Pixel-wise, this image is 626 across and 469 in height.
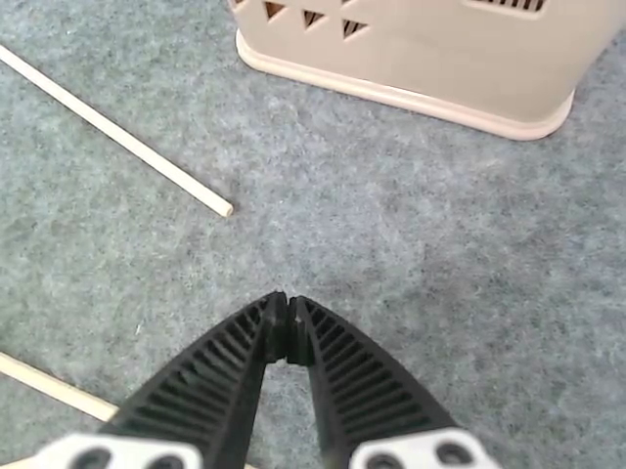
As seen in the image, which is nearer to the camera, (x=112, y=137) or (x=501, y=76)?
(x=501, y=76)

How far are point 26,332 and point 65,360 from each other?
0.020 meters

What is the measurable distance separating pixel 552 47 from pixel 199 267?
5.58 inches

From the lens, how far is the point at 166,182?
184 mm

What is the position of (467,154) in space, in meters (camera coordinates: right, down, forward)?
(0.058, -0.032, 0.176)

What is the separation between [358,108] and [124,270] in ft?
0.379

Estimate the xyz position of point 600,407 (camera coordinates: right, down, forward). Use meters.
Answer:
(0.089, 0.056, 0.142)

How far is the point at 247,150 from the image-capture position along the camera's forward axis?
7.32 inches

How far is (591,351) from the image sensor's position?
0.147 meters

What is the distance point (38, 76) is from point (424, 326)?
20.8cm

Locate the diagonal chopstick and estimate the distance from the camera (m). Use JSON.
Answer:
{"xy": [117, 136], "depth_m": 0.192}

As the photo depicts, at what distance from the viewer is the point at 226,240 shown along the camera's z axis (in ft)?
0.568

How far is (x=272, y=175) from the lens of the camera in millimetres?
181

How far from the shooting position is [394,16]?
0.146m

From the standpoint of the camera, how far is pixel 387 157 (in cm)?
17.9

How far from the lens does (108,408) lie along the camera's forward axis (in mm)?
155

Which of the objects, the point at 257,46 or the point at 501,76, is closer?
the point at 501,76
